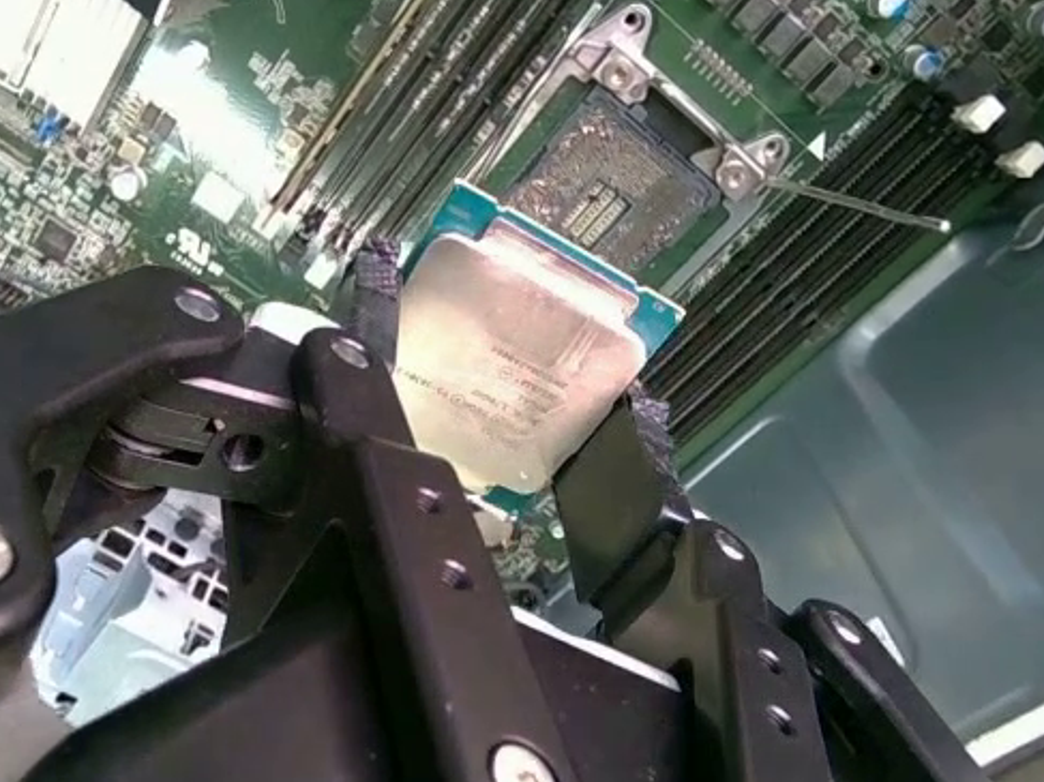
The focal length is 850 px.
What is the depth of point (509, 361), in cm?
14.5
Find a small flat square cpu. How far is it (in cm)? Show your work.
Location: (522, 346)
Opposite edges: (399, 295), (605, 414)
Apparent size = √((605 - 399)² + (414 - 295)²) = 238 px
True size ≈ 4.2 cm
Depth = focal length · true size / apparent size = 850 · 4.2 / 238 = 15.0 cm
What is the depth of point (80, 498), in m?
0.097
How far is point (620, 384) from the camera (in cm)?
14.7
